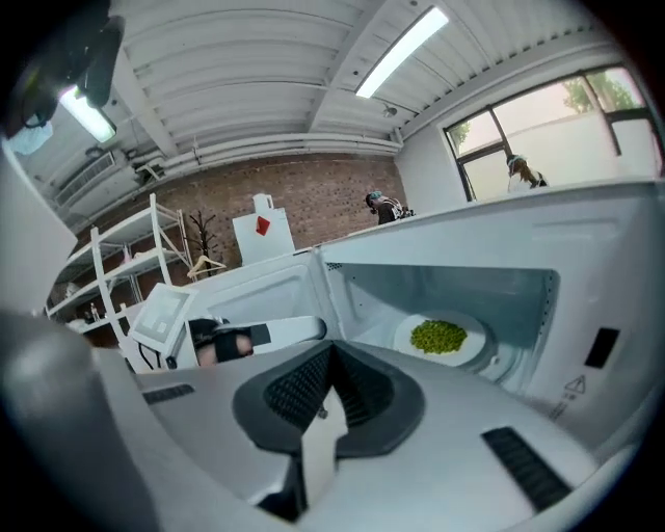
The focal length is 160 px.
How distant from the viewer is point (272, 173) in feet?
6.109

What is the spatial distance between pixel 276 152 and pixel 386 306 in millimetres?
2246

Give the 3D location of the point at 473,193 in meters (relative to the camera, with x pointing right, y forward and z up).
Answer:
(2.127, 1.786, 1.039)

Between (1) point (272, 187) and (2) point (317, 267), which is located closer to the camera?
(2) point (317, 267)

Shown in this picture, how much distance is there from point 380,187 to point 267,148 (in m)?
1.870

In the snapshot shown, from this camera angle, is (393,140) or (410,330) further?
(393,140)

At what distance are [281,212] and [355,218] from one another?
1.258 m

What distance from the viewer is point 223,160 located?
1.481m

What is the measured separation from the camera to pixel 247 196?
5.776 feet

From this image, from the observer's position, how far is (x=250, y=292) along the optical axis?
0.717 feet

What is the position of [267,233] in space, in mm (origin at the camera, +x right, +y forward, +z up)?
(-602, 1348, 262)

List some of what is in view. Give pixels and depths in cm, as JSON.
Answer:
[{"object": "green food", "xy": [440, 336], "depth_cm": 20.8}]

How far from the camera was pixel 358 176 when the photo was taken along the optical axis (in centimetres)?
233.5

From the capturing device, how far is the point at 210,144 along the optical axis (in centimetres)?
145.3

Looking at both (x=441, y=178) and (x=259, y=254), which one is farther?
(x=441, y=178)

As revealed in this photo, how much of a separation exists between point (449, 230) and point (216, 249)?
215.0cm

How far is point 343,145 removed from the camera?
1943 mm

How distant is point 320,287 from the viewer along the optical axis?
0.891 ft
